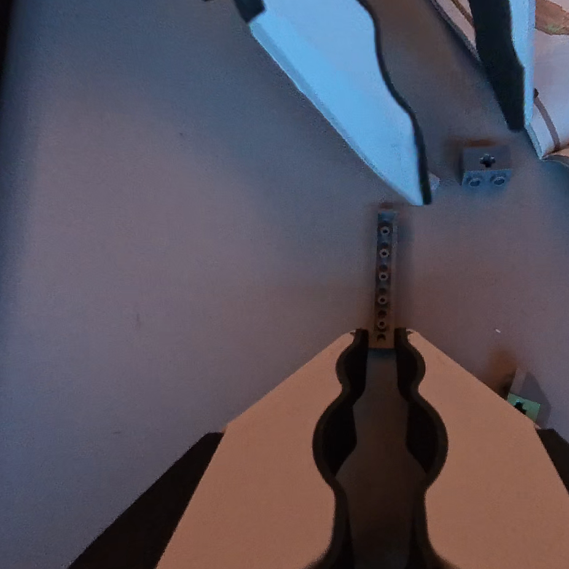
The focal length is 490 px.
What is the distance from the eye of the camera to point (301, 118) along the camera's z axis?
19.4 centimetres

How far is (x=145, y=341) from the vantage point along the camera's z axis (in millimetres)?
167

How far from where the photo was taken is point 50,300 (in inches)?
7.06

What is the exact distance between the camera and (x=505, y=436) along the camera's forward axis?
0.084 m

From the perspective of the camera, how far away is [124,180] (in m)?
0.195

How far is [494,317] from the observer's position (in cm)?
14.8

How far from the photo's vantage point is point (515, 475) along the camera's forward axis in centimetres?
7.4

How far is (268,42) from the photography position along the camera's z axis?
0.435 ft
